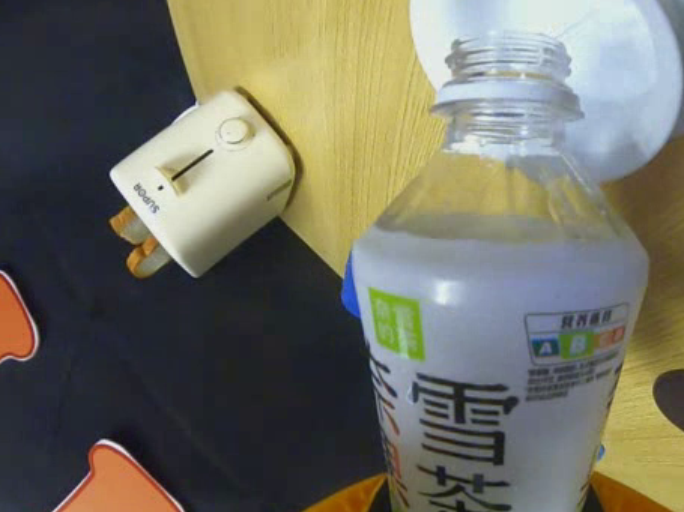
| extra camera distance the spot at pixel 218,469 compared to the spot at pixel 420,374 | 47.1 centimetres |
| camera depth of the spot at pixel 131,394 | 58.9 centimetres |
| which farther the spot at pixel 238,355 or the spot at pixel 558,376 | The spot at pixel 238,355 |
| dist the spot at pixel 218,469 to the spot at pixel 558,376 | 59.4 centimetres |
